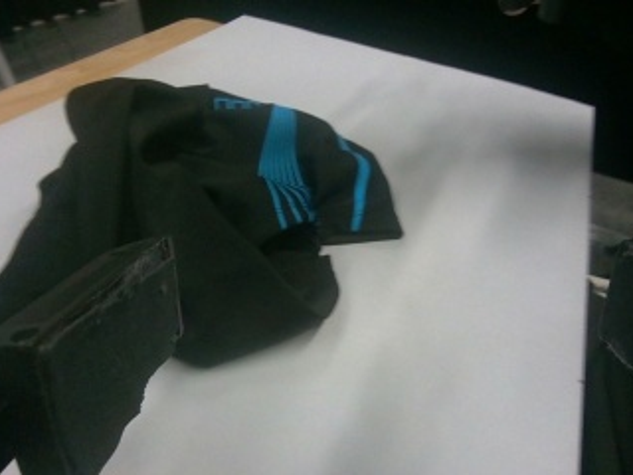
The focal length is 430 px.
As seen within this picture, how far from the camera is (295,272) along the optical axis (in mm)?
252

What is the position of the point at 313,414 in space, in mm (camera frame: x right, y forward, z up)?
(-1, 221, -91)

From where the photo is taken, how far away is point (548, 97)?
0.511 meters

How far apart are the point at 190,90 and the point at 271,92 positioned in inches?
5.79

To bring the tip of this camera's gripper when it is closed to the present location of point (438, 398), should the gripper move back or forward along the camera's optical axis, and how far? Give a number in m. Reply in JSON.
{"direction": "forward", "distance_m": 0.117}

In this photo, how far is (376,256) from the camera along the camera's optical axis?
0.997 feet

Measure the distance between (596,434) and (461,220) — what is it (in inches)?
6.71

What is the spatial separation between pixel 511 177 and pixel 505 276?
0.426ft

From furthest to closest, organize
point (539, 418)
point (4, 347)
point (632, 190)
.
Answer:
point (632, 190), point (539, 418), point (4, 347)

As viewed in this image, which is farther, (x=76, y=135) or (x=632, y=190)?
(x=632, y=190)

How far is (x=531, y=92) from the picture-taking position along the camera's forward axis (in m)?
0.518

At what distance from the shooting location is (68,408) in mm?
61

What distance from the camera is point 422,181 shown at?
371 mm

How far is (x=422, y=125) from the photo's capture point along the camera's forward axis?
17.36 inches

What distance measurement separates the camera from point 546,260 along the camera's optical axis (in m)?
0.309

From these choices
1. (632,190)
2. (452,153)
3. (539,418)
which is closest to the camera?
(539,418)

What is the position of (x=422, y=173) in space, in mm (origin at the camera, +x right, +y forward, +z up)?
(96, 381, 58)

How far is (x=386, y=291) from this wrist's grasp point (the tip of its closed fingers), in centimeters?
17.4

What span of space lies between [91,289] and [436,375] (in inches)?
8.27

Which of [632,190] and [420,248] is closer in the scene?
[420,248]

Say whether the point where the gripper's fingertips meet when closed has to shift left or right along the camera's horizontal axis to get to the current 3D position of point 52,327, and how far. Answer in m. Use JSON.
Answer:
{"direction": "left", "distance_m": 0.054}

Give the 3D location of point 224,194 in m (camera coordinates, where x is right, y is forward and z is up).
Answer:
(-0.052, 0.253, 0.024)

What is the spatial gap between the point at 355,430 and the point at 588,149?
1.286ft

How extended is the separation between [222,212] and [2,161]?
239mm

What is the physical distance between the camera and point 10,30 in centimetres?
182.8

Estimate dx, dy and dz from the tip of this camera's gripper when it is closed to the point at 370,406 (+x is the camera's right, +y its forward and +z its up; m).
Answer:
(0.010, 0.113, -0.082)
